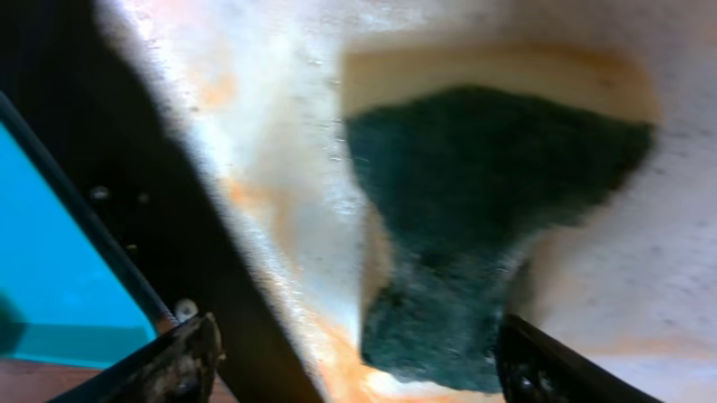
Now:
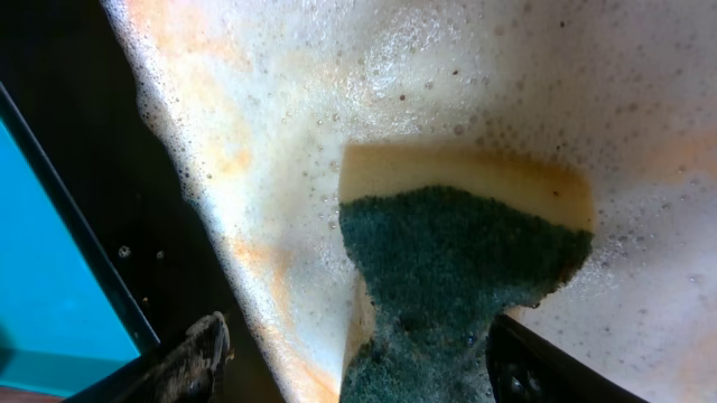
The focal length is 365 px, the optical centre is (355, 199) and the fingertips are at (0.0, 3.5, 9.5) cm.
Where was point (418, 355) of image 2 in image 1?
[443, 292]
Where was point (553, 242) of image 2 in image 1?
[614, 139]
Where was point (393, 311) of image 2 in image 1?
[413, 247]
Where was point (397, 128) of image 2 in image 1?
[403, 26]
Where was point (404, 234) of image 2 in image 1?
[421, 151]
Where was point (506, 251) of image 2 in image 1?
[550, 158]
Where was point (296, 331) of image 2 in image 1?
[304, 281]
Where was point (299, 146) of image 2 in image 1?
[289, 62]
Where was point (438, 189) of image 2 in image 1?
[462, 90]
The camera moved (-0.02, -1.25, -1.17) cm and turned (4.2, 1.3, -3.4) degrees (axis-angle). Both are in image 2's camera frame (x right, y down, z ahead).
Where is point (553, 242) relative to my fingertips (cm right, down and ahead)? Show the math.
Same point in image 1: (614, 139)
Lens distortion: small
Corrected for the turn = (614, 139) rotated by (-4.2, -1.3, 3.4) degrees = (602, 182)
Parallax in y = 182 - 242 = -60 px
Pixels from centre = 182 - 199 = -17 px
Depth = (focal length * move down - pixels from centre * move ahead) / parallax = (365 * (-1.25) - (-17) * (-1.17)) / (-60) = (-456.25 - 19.89) / (-60) = -476.14 / (-60) = 7.9 cm
Right of the camera = (x - centre x) * depth / focal length = (553 - 355) * 7.9 / 365 = 4.3 cm
Down from the camera = (y - centre y) * depth / focal length = (242 - 199) * 7.9 / 365 = 0.9 cm
From the fingertips = (right, down, depth) - fingertips = (4.3, 0.9, 7.9) - (0.0, 3.5, 9.5) = (4.3, -2.6, -1.6) cm
Would closing now pinch that exact spot? no
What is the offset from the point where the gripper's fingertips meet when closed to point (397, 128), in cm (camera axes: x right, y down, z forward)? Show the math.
Same point in image 1: (403, 26)
Lens distortion: small
Corrected for the turn = (403, 26) rotated by (-4.2, -1.3, 3.4) degrees = (402, 61)
Parallax in y = 61 - 128 = -67 px
Pixels from centre = 61 - 199 = -138 px
Depth = (focal length * move down - pixels from centre * move ahead) / parallax = (365 * (-1.25) - (-138) * (-1.17)) / (-67) = (-456.25 - 161.46) / (-67) = -617.71 / (-67) = 9.2 cm
Right of the camera = (x - centre x) * depth / focal length = (397 - 355) * 9.2 / 365 = 1.1 cm
Down from the camera = (y - centre y) * depth / focal length = (128 - 199) * 9.2 / 365 = -1.8 cm
From the fingertips = (right, down, depth) - fingertips = (1.1, -1.8, 9.2) - (0.0, 3.5, 9.5) = (1.1, -5.3, -0.3) cm
Would closing now pinch that exact spot? no
